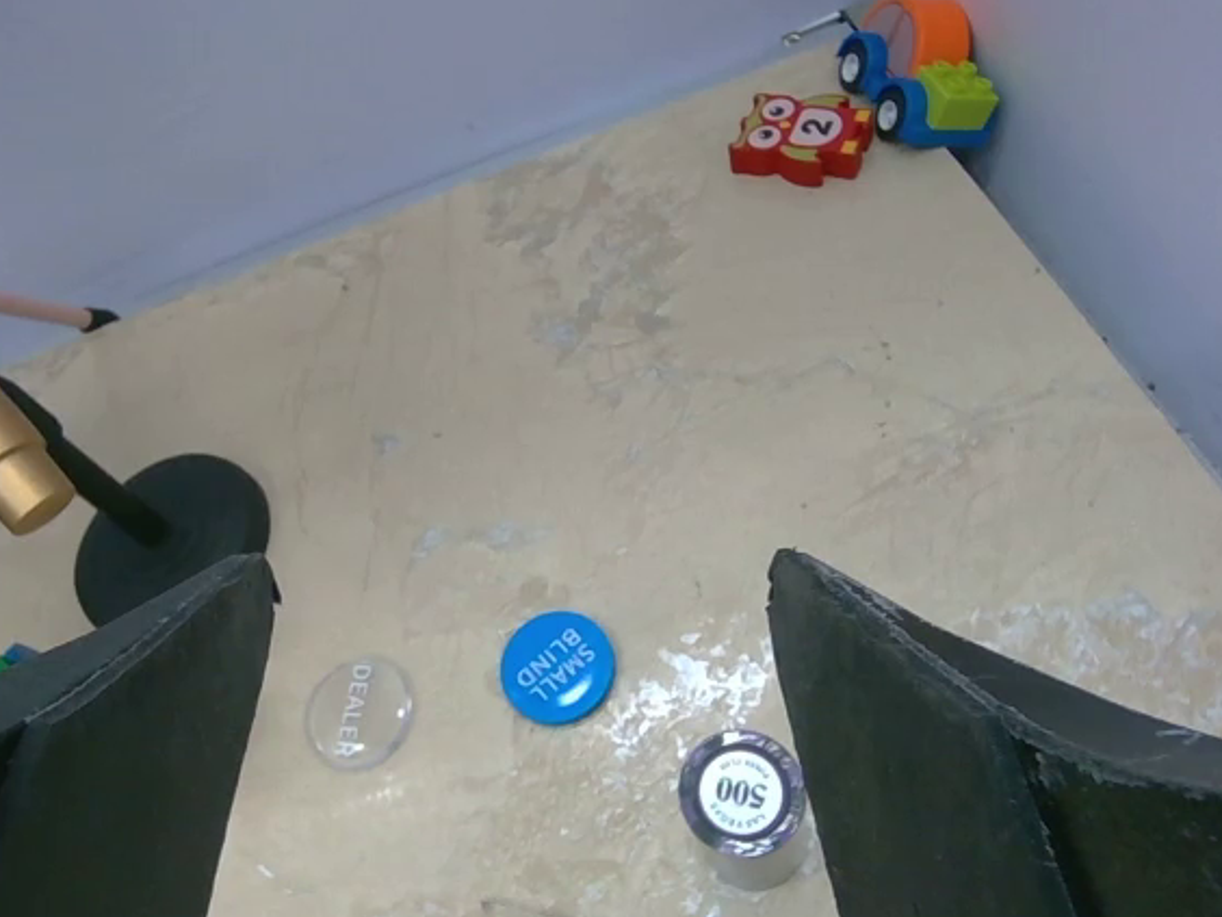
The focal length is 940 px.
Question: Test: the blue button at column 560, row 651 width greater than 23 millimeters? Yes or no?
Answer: Yes

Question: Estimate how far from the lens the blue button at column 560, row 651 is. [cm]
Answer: Approximately 40.6 centimeters

